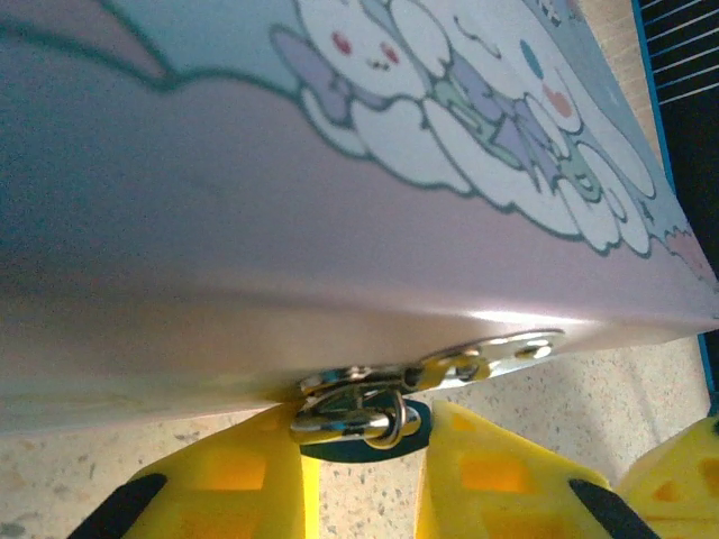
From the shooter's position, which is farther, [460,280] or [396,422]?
[396,422]

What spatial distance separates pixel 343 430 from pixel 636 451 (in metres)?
0.36

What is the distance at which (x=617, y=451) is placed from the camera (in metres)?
0.31

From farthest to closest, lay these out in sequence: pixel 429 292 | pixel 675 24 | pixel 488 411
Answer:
pixel 675 24, pixel 488 411, pixel 429 292

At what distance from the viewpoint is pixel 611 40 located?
40.0cm

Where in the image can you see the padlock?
(343,446)

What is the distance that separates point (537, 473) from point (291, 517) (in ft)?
0.12

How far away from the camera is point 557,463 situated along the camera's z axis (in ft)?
0.22

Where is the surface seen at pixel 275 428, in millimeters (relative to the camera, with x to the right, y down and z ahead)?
(-15, 29, 78)

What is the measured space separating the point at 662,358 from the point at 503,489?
16.65 inches

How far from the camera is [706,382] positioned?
49.3cm

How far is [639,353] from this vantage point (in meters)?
0.36

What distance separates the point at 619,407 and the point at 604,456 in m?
0.04

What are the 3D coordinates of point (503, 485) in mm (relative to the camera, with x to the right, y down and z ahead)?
(23, 35, 70)

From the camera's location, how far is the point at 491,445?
0.07 meters

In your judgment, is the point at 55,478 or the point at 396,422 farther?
the point at 55,478

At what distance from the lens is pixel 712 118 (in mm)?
482

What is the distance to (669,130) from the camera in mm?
512
